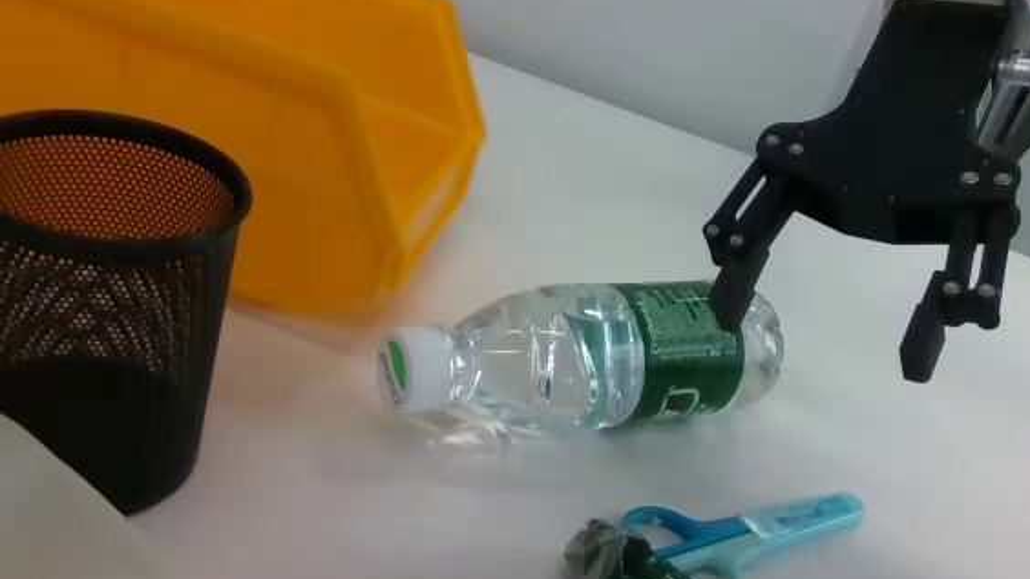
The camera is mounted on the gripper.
[request] In the real world, how wide is the bottle located at (585, 357), in millimeters? Leave out the unit.
[reply] 59
